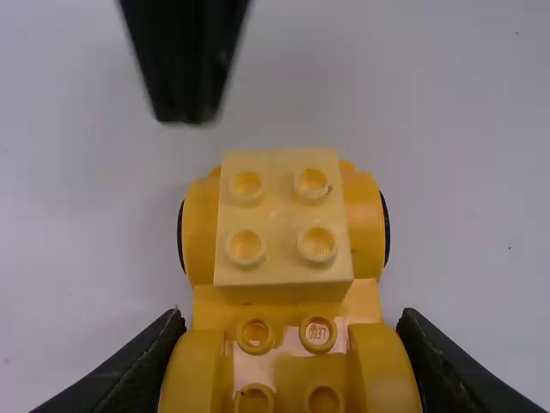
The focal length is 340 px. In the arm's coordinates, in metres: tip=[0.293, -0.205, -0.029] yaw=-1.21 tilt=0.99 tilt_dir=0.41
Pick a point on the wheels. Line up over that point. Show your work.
Wheels: at (386, 227)
Spot straight below the gripper: (284, 331)
Gap right in the picture: about 0.030 m
Gap up in the picture: about 0.027 m
Picture right, in the arm's axes = (cos(yaw), sin(yaw)) = (cos(-1.21), sin(-1.21)) = (0.353, -0.936)
Picture up, in the arm's axes = (-sin(yaw), cos(yaw)) = (0.936, 0.353)
Move = gap right * picture right + gap up * picture up = 0.030 * (0.353, -0.936) + 0.027 * (0.936, 0.353) = (0.036, -0.019) m
Goal = tip + move = (0.293, -0.205) + (0.036, -0.019) = (0.329, -0.224) m
Length of the move = sqrt(0.036^2 + (-0.019)^2) = 0.041 m
Lined up already (within 0.02 m)? 0.041 >= 0.02, so no
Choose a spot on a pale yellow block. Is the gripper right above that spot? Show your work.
Pale yellow block: at (284, 214)
Spot straight below the gripper: (284, 331)
Gap right in the picture: about 0.002 m
Gap up in the picture: about 0.023 m
Picture right, in the arm's axes = (cos(yaw), sin(yaw)) = (cos(-1.21), sin(-1.21)) = (0.353, -0.936)
Picture up, in the arm's axes = (-sin(yaw), cos(yaw)) = (0.936, 0.353)
Move = gap right * picture right + gap up * picture up = 0.002 * (0.353, -0.936) + 0.023 * (0.936, 0.353) = (0.022, 0.006) m
Goal = tip + move = (0.293, -0.205) + (0.022, 0.006) = (0.315, -0.199) m
Length of the move = sqrt(0.022^2 + 0.006^2) = 0.023 m
Lined up (within 0.02 m)? 0.023 >= 0.02, so no
